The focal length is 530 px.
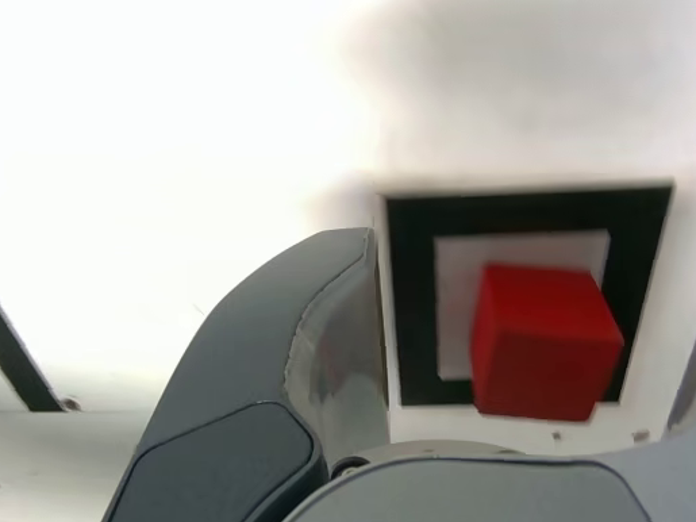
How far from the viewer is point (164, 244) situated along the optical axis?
8.10 inches

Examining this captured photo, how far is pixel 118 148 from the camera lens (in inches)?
7.34

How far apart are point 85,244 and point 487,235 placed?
6.06 inches

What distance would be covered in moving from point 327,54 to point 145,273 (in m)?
0.114

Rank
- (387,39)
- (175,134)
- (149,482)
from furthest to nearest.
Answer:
(175,134) > (387,39) > (149,482)

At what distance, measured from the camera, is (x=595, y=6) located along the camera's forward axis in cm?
14.6

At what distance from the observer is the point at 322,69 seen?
0.165 metres

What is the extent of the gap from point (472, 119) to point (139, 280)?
143mm

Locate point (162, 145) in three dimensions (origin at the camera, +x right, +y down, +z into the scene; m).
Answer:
(-0.063, -0.039, 0.184)

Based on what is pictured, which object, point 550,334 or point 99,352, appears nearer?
point 550,334

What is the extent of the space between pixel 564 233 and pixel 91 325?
0.652 ft

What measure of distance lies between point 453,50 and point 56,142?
0.138 m

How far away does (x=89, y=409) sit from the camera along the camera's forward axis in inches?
10.42

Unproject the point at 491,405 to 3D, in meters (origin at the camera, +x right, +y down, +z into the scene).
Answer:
(0.050, 0.050, 0.179)

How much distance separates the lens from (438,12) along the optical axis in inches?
5.99

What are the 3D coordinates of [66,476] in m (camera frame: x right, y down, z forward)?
(-0.160, 0.123, 0.299)

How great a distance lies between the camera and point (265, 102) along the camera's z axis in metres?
0.172

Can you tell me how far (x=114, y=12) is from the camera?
0.163 metres

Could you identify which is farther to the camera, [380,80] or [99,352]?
[99,352]

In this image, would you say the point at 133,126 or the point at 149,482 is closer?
the point at 149,482

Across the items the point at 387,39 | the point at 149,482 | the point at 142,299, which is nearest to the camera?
the point at 149,482

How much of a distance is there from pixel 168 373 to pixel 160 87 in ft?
0.431

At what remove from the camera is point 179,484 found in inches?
2.59
